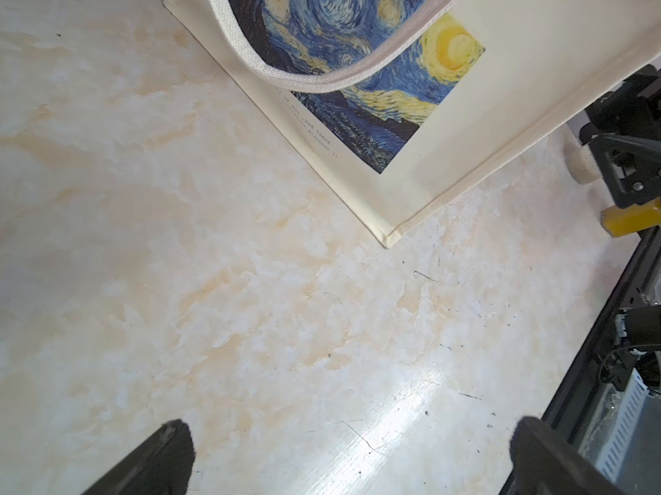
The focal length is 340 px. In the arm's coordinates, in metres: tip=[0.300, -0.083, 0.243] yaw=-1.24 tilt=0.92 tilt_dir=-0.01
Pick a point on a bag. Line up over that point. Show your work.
Bag: pixel (515, 91)
Where the gripper would land: (243, 409)
Gap right in the picture ≈ 0.133 m
Gap up in the picture ≈ 0.189 m
Picture right, in the arm's axes = (cos(yaw), sin(yaw)) = (cos(-1.24), sin(-1.24)) = (0.325, -0.946)
Picture up, in the arm's axes = (-sin(yaw), cos(yaw)) = (0.946, 0.325)
Move = gap right × picture right + gap up × picture up = 0.133 × (0.325, -0.946) + 0.189 × (0.946, 0.325) = (0.222, -0.064) m
Goal = tip + move = (0.300, -0.083) + (0.222, -0.064) = (0.522, -0.147) m
Distance to move = √(0.222² + (-0.064)²) = 0.231 m
Lined up before the move (within 0.02 m)? 0.231 ≥ 0.02, so no
